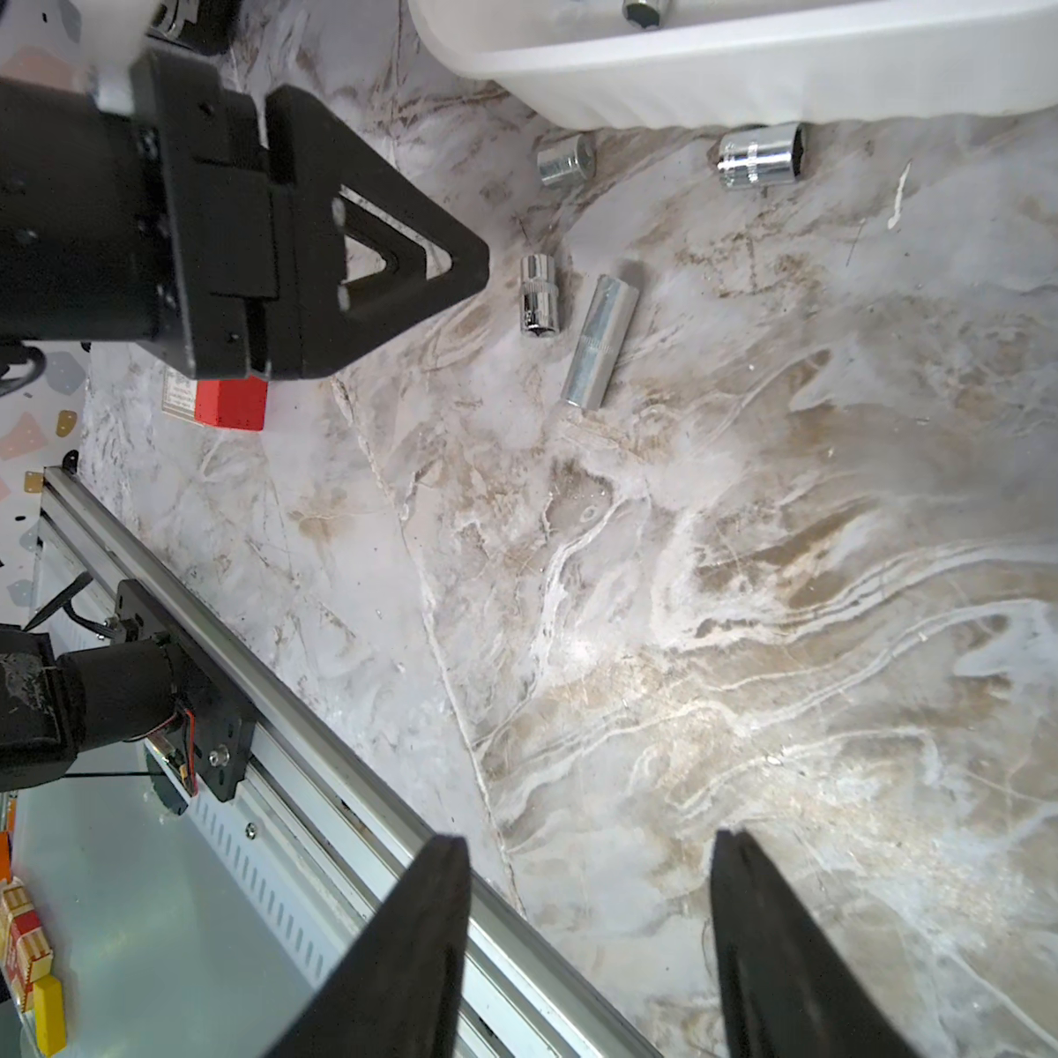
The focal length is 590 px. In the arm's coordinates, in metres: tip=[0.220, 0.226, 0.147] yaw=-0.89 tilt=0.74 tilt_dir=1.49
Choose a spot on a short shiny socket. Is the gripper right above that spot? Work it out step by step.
Short shiny socket: pixel (760, 156)
Where the gripper would land: (808, 689)
Gap right in the picture ≈ -0.011 m
Gap up in the picture ≈ 0.169 m
Picture right, in the arm's axes = (cos(yaw), sin(yaw)) = (cos(-0.89), sin(-0.89)) = (0.629, -0.777)
Picture up, in the arm's axes = (-sin(yaw), cos(yaw)) = (0.777, 0.629)
Move = gap right * picture right + gap up * picture up = -0.011 * (0.629, -0.777) + 0.169 * (0.777, 0.629) = (0.124, 0.115) m
Target = tip + move = (0.220, 0.226) + (0.124, 0.115) = (0.344, 0.341) m
Distance to move = sqrt(0.124^2 + 0.115^2) = 0.169 m
Lined up (within 0.02 m)? 0.169 >= 0.02, so no
